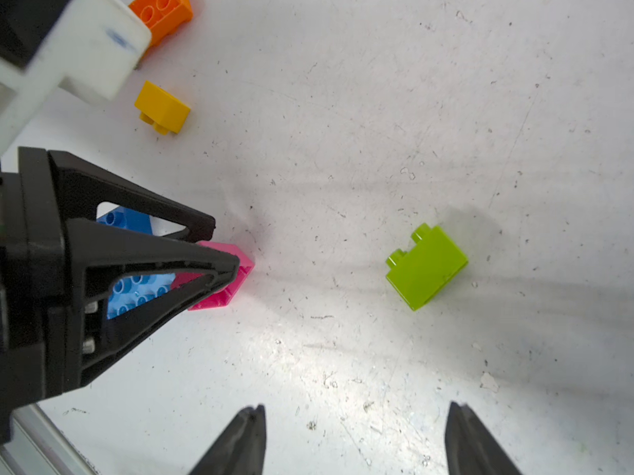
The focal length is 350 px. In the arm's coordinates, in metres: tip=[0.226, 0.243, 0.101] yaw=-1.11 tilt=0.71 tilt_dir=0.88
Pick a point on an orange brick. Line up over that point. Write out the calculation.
Orange brick: at (161, 7)
Spot straight below the gripper: (413, 366)
Gap right in the image ≈ -0.174 m
Gap up in the image ≈ 0.223 m
Image right, in the arm's axes = (cos(yaw), sin(yaw)) = (cos(-1.11), sin(-1.11)) = (0.445, -0.896)
Image up, in the arm's axes = (-sin(yaw), cos(yaw)) = (0.896, 0.445)
Move = gap right × image right + gap up × image up = -0.174 × (0.445, -0.896) + 0.223 × (0.896, 0.445) = (0.122, 0.255) m
Target = tip + move = (0.226, 0.243) + (0.122, 0.255) = (0.348, 0.498) m
Distance to move = √(0.122² + 0.255²) = 0.283 m
Lined up to begin with (within 0.02 m)? 0.283 ≥ 0.02, so no
